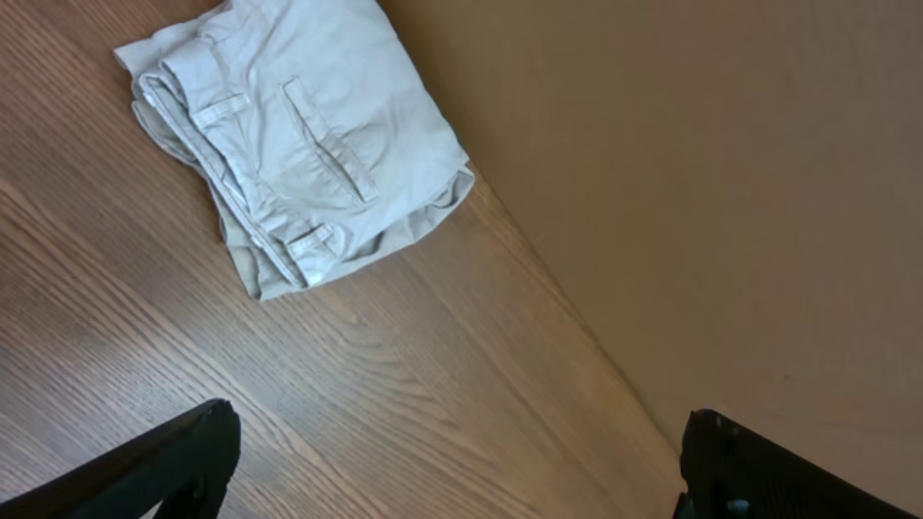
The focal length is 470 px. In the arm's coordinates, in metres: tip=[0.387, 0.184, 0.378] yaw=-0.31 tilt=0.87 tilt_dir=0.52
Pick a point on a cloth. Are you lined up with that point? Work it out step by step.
Cloth: at (283, 101)
Going straight down, the gripper lands at: (178, 348)
Error right in the image ≈ 0.059 m
Error up in the image ≈ 0.222 m
Image right, in the arm's axes = (cos(yaw), sin(yaw)) = (cos(-0.31), sin(-0.31)) = (0.952, -0.305)
Image up, in the arm's axes = (-sin(yaw), cos(yaw)) = (0.305, 0.952)
Move = error right · image right + error up · image up = 0.059 · (0.952, -0.305) + 0.222 · (0.305, 0.952) = (0.124, 0.193) m
Goal = tip + move = (0.387, 0.184) + (0.124, 0.193) = (0.511, 0.377) m
Length of the move = √(0.124² + 0.193²) = 0.229 m
Lined up (within 0.02 m)? 0.229 ≥ 0.02, so no
